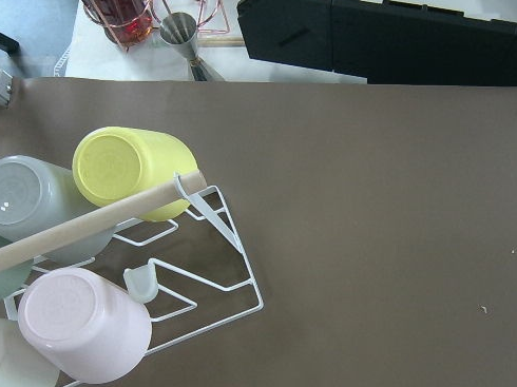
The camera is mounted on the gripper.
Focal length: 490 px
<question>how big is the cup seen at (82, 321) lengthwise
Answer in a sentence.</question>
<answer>I'd guess 98 millimetres.</answer>
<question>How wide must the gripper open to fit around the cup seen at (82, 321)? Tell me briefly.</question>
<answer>Around 67 millimetres across.</answer>
